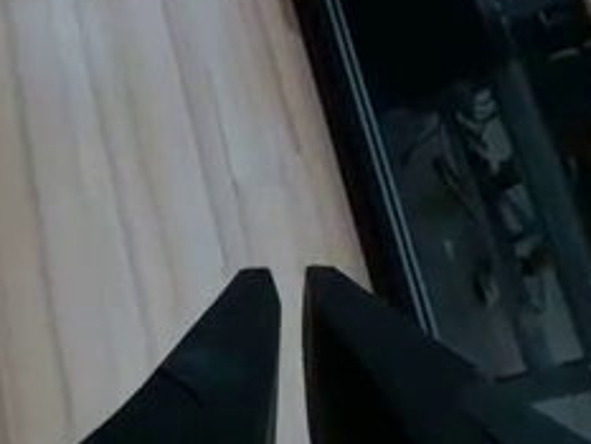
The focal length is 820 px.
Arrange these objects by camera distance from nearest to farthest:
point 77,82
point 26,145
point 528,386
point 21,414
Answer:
1. point 21,414
2. point 26,145
3. point 77,82
4. point 528,386

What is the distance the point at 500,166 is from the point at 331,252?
2.537 m

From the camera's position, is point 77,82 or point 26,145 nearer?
point 26,145

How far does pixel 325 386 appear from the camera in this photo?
0.283 feet

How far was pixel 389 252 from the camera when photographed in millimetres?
432

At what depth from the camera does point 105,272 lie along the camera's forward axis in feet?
0.839

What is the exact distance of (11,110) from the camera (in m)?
0.240

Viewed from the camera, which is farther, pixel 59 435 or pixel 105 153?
pixel 105 153

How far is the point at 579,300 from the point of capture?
8.166ft

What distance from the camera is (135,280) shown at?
0.267m

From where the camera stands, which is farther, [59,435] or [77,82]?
[77,82]

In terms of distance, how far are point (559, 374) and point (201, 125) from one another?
2.505 metres

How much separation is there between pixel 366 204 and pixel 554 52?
2272 millimetres

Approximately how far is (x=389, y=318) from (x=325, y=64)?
0.375 meters

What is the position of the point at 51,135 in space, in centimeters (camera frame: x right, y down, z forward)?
(-7.7, -2.7, 25.3)

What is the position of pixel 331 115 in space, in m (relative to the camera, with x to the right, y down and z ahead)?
(0.018, -0.058, 0.449)

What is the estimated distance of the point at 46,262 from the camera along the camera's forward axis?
23.4cm

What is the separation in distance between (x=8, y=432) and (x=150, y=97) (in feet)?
0.477

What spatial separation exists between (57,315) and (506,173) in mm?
2716

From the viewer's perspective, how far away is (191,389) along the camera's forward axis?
0.233 feet

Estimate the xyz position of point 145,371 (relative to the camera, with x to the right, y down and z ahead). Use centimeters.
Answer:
(-4.7, 4.6, 25.7)

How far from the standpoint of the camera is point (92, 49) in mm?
285

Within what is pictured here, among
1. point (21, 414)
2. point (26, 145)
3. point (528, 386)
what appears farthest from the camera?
point (528, 386)
